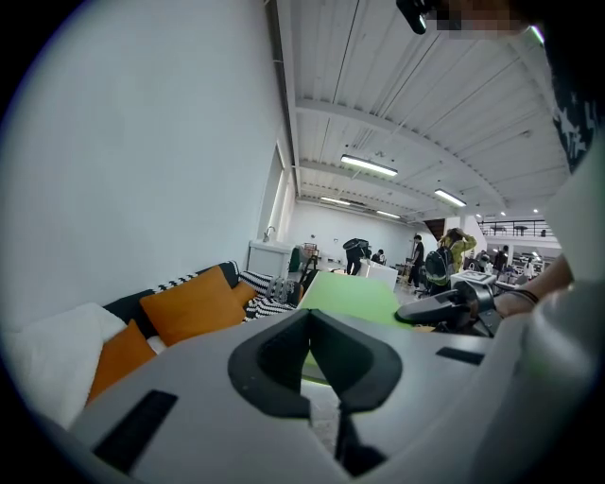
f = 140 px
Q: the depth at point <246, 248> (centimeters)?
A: Roughly 157.2 centimeters from the viewpoint.
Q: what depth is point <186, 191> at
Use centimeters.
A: I'd estimate 57.7 centimeters.
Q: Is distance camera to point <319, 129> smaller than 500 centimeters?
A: Yes
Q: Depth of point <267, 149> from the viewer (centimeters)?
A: It's roughly 160.0 centimeters from the lens.
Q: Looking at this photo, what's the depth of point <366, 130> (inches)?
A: Its depth is about 77.0 inches.
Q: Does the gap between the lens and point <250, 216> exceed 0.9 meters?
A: Yes
